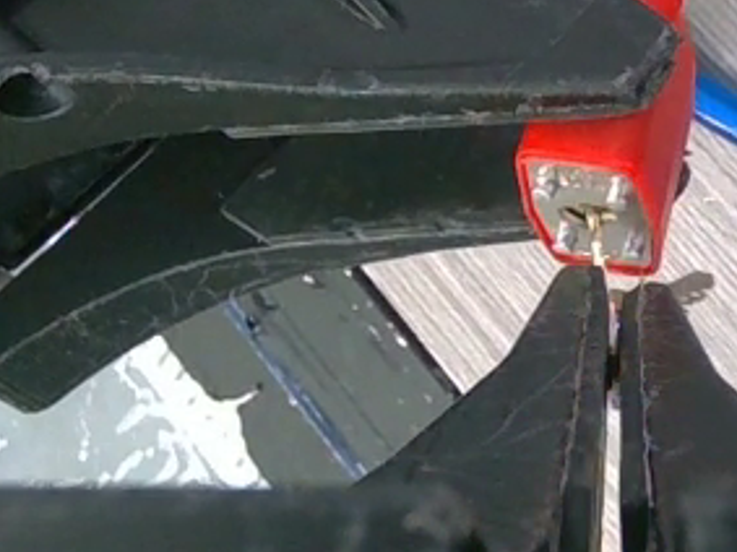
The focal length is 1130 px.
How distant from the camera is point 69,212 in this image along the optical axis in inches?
8.18

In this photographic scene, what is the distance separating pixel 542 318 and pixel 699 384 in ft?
0.085

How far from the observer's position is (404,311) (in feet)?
1.376

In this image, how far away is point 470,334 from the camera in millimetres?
402

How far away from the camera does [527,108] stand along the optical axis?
14.7 centimetres

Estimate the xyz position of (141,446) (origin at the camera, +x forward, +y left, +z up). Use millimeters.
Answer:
(538, 94, -73)

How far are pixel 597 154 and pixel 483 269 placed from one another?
24.5cm

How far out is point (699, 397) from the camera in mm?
96

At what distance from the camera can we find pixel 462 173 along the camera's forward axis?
18.8 cm

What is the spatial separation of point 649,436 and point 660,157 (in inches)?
2.87

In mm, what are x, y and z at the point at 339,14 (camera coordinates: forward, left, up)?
(156, 4, 36)

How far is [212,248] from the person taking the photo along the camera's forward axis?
19.7cm

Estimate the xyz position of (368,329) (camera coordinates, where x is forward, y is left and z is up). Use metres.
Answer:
(0.433, -0.002, -0.019)

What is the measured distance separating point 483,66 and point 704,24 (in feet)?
0.617

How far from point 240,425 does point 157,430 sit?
0.054 metres

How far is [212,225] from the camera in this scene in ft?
0.652

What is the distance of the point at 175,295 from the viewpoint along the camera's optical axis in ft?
0.669

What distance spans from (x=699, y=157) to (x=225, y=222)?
0.576 ft
